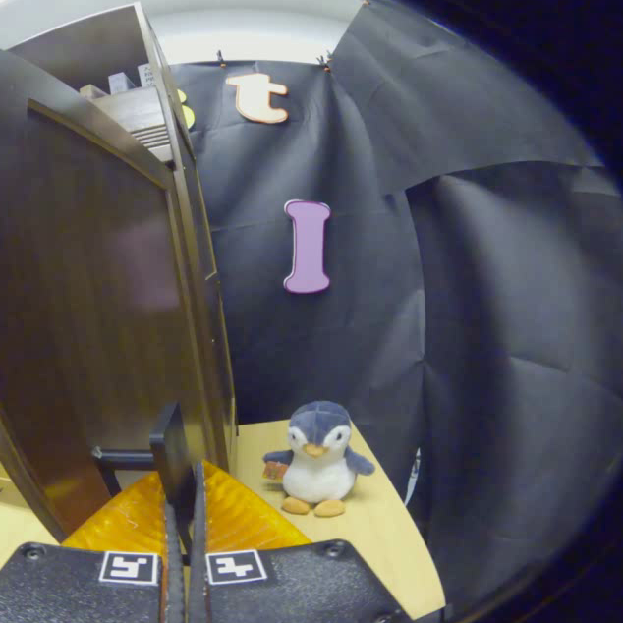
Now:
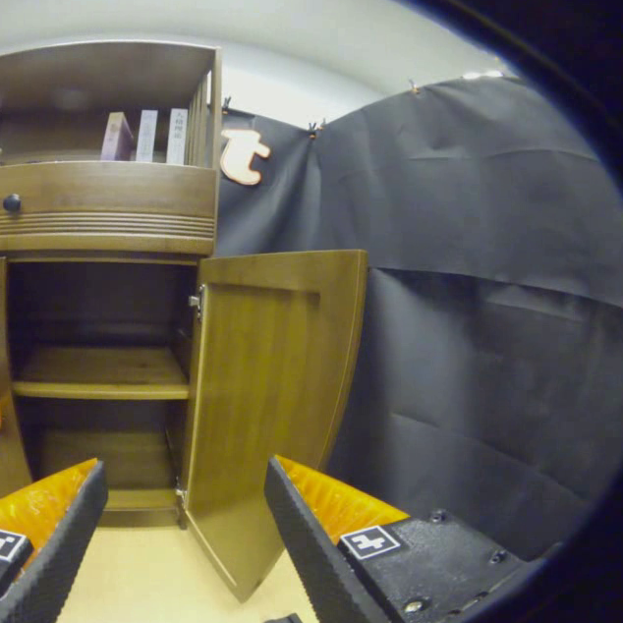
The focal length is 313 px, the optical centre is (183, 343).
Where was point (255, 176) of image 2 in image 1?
[281, 113]
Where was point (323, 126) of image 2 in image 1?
[330, 56]
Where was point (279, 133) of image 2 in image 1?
[290, 71]
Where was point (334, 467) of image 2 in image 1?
[450, 442]
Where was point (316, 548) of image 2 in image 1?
on the gripper
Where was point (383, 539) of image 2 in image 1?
on the gripper
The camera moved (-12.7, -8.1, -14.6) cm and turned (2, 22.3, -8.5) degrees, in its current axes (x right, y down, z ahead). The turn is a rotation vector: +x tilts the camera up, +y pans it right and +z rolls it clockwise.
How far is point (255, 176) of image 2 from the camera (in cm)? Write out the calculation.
Same point in image 1: (281, 113)
Lens distortion: too large to triangulate
Depth by eye ≈ 94.5 cm
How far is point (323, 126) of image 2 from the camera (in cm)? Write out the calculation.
Same point in image 1: (330, 56)
Lens distortion: too large to triangulate
Depth by eye ≈ 88.9 cm
